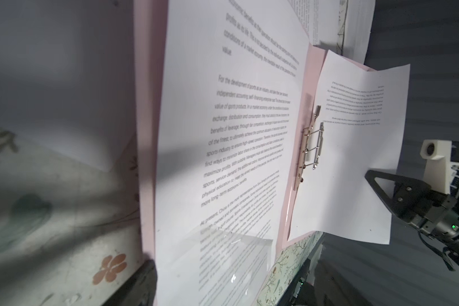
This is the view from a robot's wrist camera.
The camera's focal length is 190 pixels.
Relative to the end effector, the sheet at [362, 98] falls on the right.
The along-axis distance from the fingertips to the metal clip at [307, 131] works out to 22.6 cm.
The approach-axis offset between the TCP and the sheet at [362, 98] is 28.9 cm.
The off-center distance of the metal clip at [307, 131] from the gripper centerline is 11.8 cm to the right.
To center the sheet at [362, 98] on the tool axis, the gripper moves 23.3 cm to the right and 2.7 cm up.
